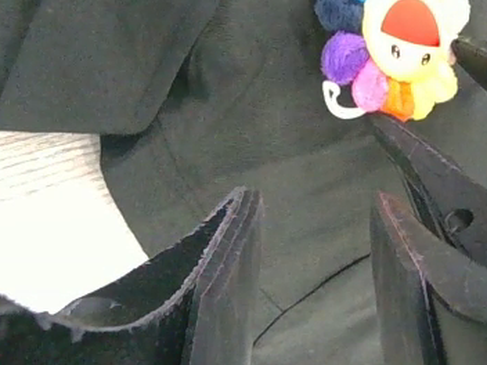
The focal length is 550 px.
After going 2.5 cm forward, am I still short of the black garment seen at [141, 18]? yep
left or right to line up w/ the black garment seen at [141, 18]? left
